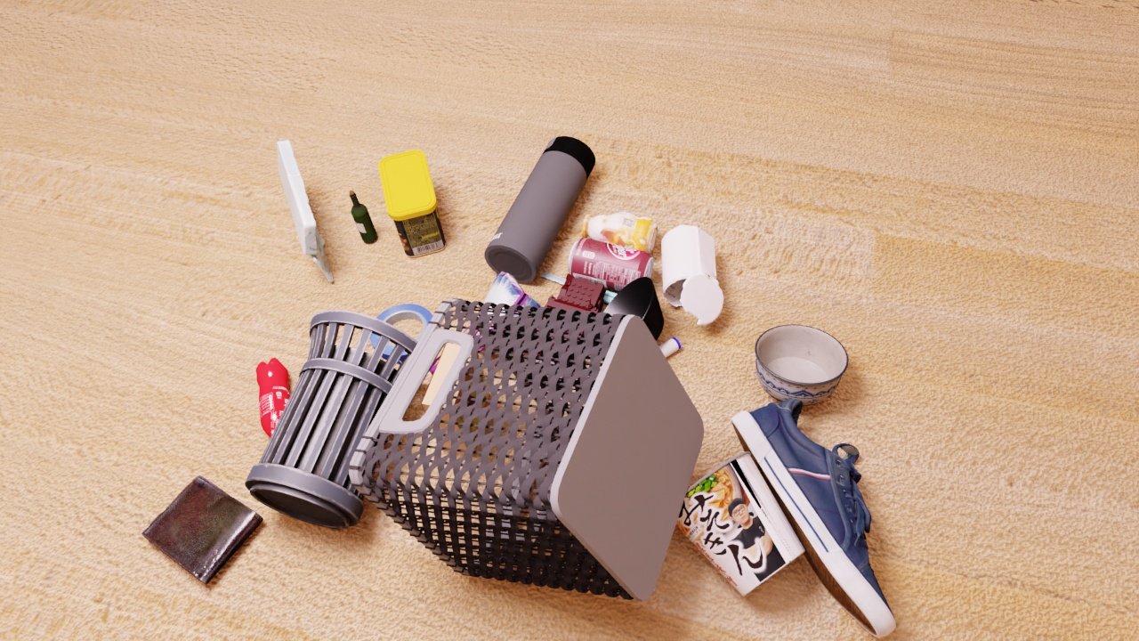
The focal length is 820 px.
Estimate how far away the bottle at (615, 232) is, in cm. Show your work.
Opposite edges: (584, 221), (655, 239)
Physical size across the line of sight: about 10.9 cm
Size in the image = sqrt((655 - 584)^2 + (239 - 221)^2) = 73 px
Depth = focal length * physical size / size in the image = 820 * 10.9 / 73 = 122.4 cm
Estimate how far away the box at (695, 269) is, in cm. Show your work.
Opposite edges: (683, 224), (700, 326)
Physical size across the line of sight: about 14.3 cm
Size in the image = sqrt((700 - 683)^2 + (326 - 224)^2) = 103 px
Depth = focal length * physical size / size in the image = 820 * 14.3 / 103 = 113.8 cm
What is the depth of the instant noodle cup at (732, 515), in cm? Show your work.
Opposite edges: (703, 476), (771, 577)
Physical size across the line of sight: about 13.7 cm
Size in the image = sqrt((771 - 703)^2 + (577 - 476)^2) = 122 px
Depth = focal length * physical size / size in the image = 820 * 13.7 / 122 = 92.1 cm
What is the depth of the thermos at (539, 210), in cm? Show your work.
Opposite edges: (576, 138), (506, 272)
Physical size across the line of sight: about 23.0 cm
Size in the image = sqrt((576 - 506)^2 + (272 - 138)^2) = 151 px
Depth = focal length * physical size / size in the image = 820 * 23.0 / 151 = 124.9 cm
